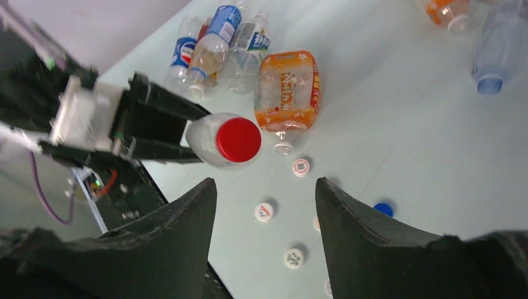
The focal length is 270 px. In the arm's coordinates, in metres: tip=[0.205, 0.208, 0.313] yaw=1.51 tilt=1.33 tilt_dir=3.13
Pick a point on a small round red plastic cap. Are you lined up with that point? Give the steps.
Small round red plastic cap: at (239, 139)
Going straight down, the gripper lands at: (309, 242)
Offset right in the picture: about -0.021 m
Offset up in the picture: about 0.037 m
Picture right, in the arm's axes = (cos(yaw), sin(yaw)) = (cos(1.51), sin(1.51)) = (0.061, 0.998)
Picture up, in the arm's axes = (-sin(yaw), cos(yaw)) = (-0.998, 0.061)
Move = offset right * picture right + offset up * picture up = -0.021 * (0.061, 0.998) + 0.037 * (-0.998, 0.061) = (-0.038, -0.019) m
New position = tip + move = (0.205, 0.208) + (-0.038, -0.019) = (0.167, 0.189) m
Length of the move = sqrt((-0.038)^2 + (-0.019)^2) = 0.042 m
Lined up (within 0.02 m)? 0.042 >= 0.02, so no
